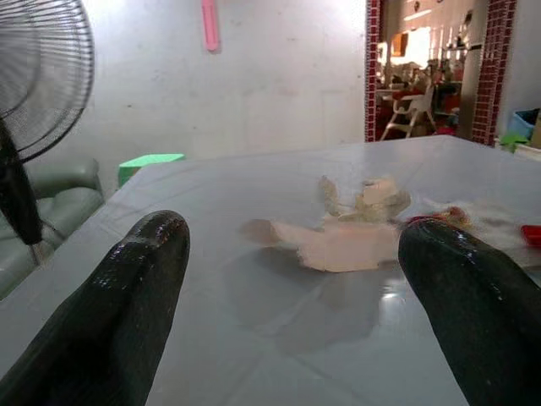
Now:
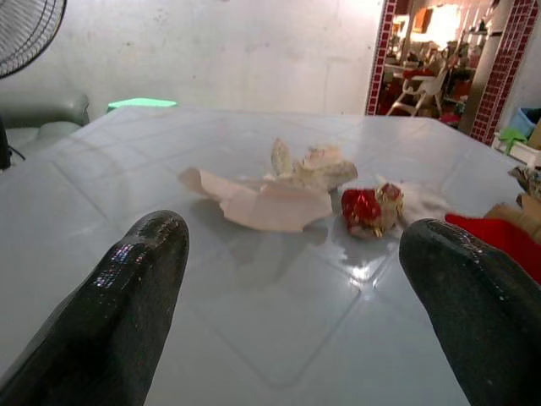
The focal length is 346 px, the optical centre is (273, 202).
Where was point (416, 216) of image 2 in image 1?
[487, 235]
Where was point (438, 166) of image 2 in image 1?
[477, 180]
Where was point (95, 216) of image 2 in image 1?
hidden
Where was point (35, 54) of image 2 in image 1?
[65, 130]
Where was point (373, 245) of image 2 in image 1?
hidden
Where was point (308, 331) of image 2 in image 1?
[443, 375]
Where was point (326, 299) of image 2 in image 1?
hidden
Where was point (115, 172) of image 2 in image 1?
hidden
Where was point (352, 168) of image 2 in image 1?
[407, 196]
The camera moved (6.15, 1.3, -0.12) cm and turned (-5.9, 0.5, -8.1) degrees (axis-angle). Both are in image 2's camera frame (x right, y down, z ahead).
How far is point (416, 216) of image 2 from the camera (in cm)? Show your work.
Match in image 1: (487, 235)
Lens distortion: small
With the camera's turn undone = (487, 235) rotated by (5.9, -0.5, 8.1) degrees = (477, 228)
Parallax in x = 477 − 416 = 61 px
Pixels from centre = 477 − 273 = 204 px
Depth = (focal length × move right − pixels from centre × move ahead) ÷ parallax = (346 × 6.15 − 204 × (-0.12)) ÷ 61 = (2127.9 − (-24.48)) ÷ 61 = 2152.38 ÷ 61 = 35.3 cm
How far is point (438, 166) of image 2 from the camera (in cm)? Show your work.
Match in image 1: (477, 180)
Lens distortion: small
With the camera's turn undone = (477, 180) rotated by (5.9, -0.5, 8.1) degrees = (478, 173)
Parallax in x = 478 − 438 = 40 px
Pixels from centre = 478 − 273 = 205 px
Depth = (focal length × move right − pixels from centre × move ahead) ÷ parallax = (346 × 6.15 − 205 × (-0.12)) ÷ 40 = (2127.9 − (-24.6)) ÷ 40 = 2152.5 ÷ 40 = 53.8 cm
